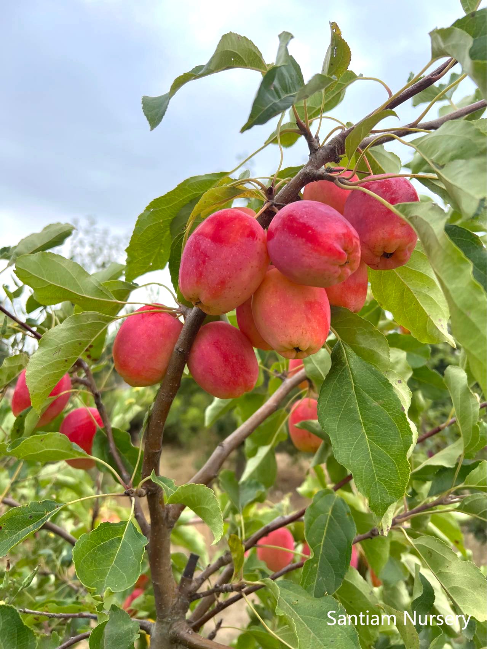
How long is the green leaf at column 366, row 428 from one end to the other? 7.2cm
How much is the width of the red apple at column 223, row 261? 3.4cm
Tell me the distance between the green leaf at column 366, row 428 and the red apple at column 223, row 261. 9.3cm
